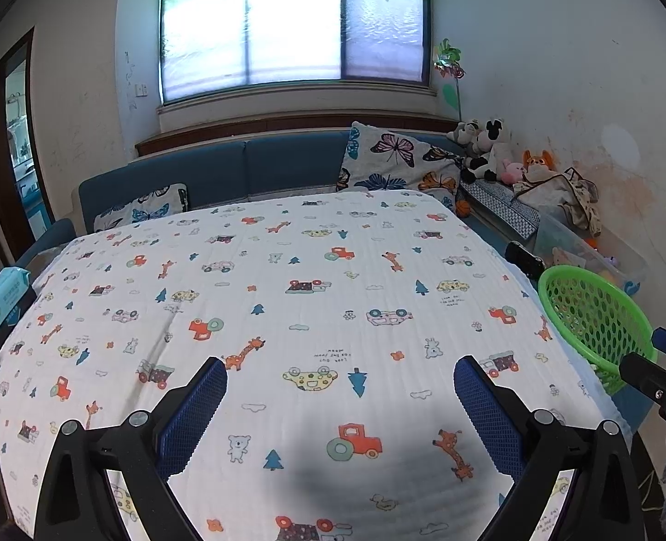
What distance is point (x=227, y=102) from the camera at? No need to be exact. Tell me briefly. Judging by eye, point (x=227, y=102) is 162 cm from the camera.
How do point (x=402, y=369) and point (x=352, y=99) compare, which is closer to the camera? Use a full sentence. Comparing point (x=402, y=369) with point (x=352, y=99), the nearer to the camera is point (x=402, y=369).
Is point (x=201, y=474) nearer to the camera than point (x=327, y=153), or the other way round? Use a full sentence. Point (x=327, y=153) and point (x=201, y=474) differ in depth, and the closer of them is point (x=201, y=474).
Camera distance of point (x=478, y=446)? No need to be exact. Use a full sentence. Relative to the camera, point (x=478, y=446) sits at a depth of 18 cm.
